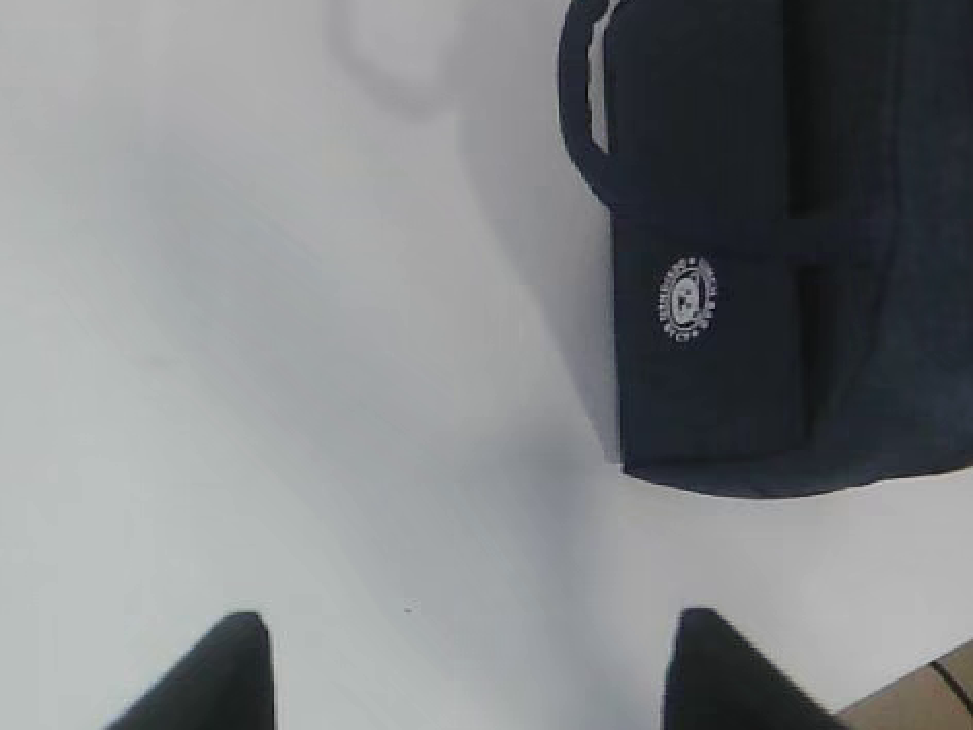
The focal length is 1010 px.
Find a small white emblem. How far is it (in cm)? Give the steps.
Position in the image: (689, 289)
Edge pixels: (687, 258), (687, 341)
Span in the image = 341 - 258 = 83 px
Actual span ~ 3.2 cm
Depth = focal length * actual span / span in the image = 1010 * 3.2 / 83 = 38.9 cm
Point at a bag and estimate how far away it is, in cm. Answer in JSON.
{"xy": [854, 172], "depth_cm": 30.5}
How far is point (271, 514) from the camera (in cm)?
43.0
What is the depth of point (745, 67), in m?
0.343
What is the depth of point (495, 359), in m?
0.457
